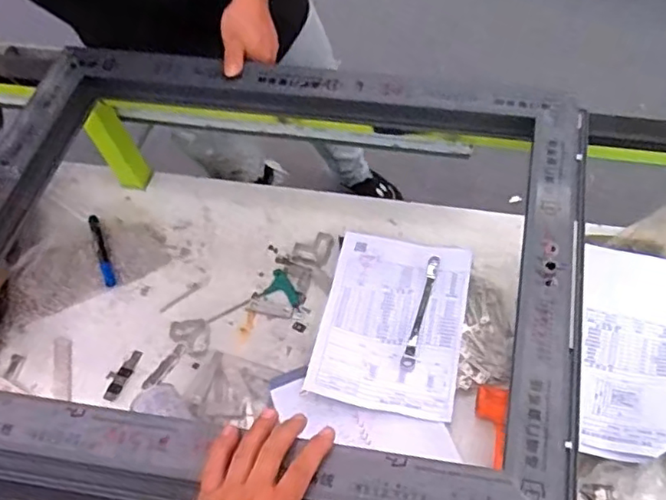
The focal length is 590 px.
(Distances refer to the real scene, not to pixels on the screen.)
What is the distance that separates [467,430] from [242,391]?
33.3cm

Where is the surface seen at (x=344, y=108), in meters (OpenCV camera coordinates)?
(0.018, -0.184, 0.800)

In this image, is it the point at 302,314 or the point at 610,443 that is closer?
the point at 610,443

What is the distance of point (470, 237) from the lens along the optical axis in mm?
948

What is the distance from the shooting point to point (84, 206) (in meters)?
1.08

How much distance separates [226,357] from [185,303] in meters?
0.13

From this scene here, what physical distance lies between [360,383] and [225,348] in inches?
9.07

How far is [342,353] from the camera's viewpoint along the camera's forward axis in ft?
2.78

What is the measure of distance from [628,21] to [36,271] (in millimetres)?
2165

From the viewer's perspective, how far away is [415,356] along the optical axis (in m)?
0.85

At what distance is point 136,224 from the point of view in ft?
3.50

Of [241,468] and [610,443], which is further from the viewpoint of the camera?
[610,443]

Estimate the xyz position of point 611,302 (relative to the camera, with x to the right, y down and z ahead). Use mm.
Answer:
(400, 75, 804)

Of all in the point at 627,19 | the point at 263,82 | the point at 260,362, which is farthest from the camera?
the point at 627,19

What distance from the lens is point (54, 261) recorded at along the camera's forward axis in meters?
1.03

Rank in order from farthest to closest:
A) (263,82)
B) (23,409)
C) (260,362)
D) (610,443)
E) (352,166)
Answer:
(352,166) → (260,362) → (263,82) → (610,443) → (23,409)

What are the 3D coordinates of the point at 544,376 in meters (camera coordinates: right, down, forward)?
(0.200, 0.119, 0.531)

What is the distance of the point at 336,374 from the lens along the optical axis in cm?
82.8

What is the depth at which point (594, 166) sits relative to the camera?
5.547 feet

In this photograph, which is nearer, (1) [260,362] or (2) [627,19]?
(1) [260,362]

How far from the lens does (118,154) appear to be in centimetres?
107.9

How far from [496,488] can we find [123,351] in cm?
65.5

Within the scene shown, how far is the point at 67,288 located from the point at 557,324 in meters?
0.79
